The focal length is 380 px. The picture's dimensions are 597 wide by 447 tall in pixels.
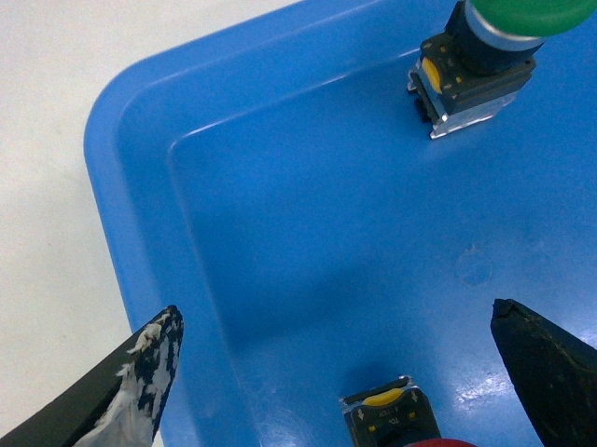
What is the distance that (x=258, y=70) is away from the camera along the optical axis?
16.9 cm

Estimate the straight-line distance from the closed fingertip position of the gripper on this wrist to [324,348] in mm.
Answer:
66

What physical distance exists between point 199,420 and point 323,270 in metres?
0.076

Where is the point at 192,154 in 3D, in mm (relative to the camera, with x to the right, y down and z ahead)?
(-55, -39, 180)

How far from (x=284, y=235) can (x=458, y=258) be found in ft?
0.253

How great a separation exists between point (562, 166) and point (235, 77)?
15.3 centimetres

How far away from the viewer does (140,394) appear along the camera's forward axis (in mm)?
78

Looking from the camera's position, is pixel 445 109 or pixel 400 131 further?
pixel 400 131

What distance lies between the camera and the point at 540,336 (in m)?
0.083

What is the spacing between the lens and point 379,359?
15.9cm

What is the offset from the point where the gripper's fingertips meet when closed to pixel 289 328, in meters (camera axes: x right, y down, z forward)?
(-0.017, 0.018, 0.063)

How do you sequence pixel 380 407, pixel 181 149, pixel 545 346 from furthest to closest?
1. pixel 181 149
2. pixel 380 407
3. pixel 545 346

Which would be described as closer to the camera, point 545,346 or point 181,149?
point 545,346

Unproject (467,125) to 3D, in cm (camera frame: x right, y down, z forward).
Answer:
(7.3, -5.0, 17.3)

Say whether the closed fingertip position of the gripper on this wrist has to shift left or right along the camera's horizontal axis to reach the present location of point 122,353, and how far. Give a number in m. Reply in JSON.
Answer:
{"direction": "left", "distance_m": 0.047}

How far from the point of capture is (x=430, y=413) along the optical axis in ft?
0.431

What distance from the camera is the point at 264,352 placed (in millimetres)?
162

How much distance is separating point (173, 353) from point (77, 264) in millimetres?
112

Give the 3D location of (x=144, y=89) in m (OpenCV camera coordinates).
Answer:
(-0.069, -0.061, 0.158)

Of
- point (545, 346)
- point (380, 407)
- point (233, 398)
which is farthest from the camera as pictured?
point (233, 398)

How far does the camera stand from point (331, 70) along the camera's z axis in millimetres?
180

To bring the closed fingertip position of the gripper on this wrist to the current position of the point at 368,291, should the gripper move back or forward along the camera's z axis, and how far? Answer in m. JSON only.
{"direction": "forward", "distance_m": 0.064}

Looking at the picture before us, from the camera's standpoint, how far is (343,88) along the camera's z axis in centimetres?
18.2

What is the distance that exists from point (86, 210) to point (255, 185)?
83 millimetres

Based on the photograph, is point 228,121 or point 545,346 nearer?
point 545,346

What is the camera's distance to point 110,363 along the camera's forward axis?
75 millimetres

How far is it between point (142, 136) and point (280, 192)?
2.63 inches
